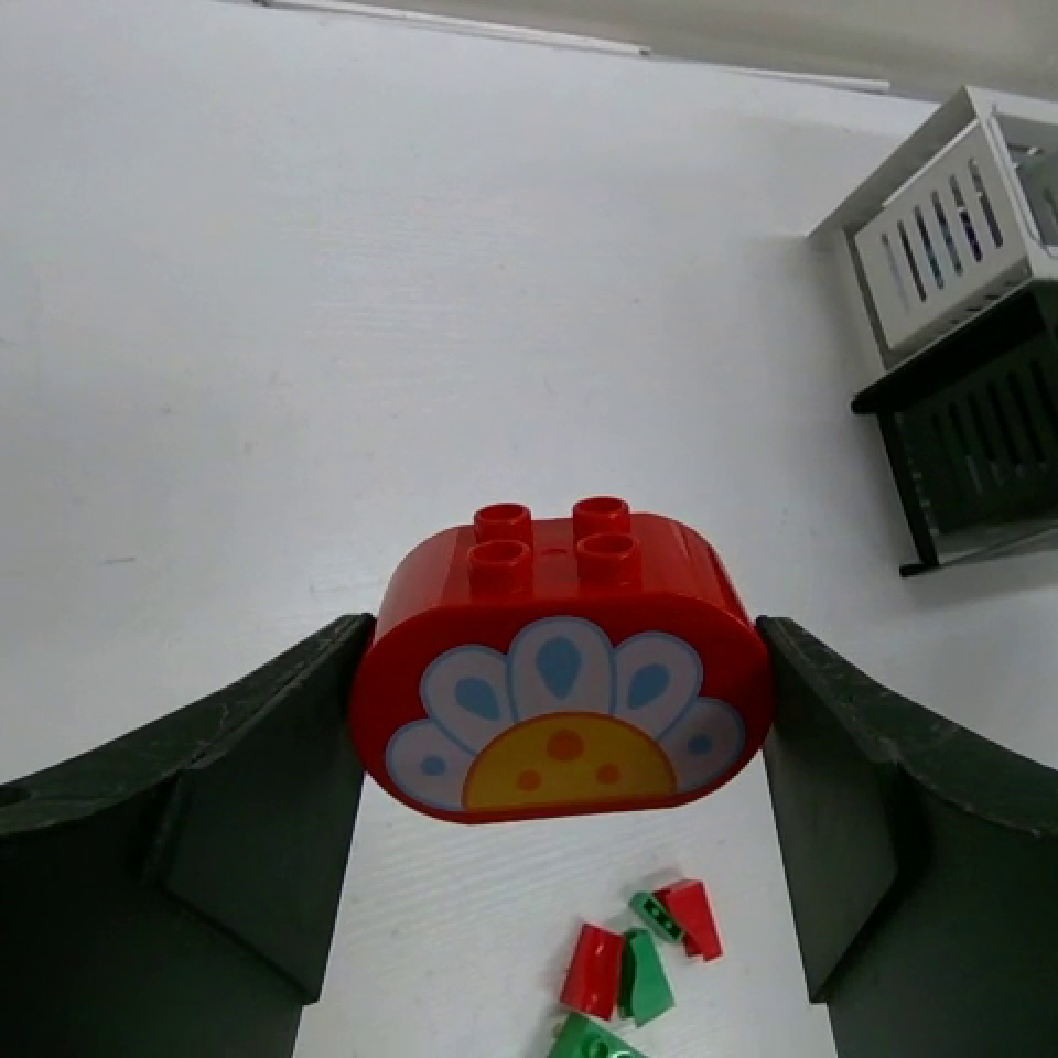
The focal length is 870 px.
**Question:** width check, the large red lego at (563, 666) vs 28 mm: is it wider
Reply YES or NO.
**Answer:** YES

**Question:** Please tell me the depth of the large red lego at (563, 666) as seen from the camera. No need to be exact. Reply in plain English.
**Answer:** The camera is separated from the large red lego at (563, 666) by 0.12 m.

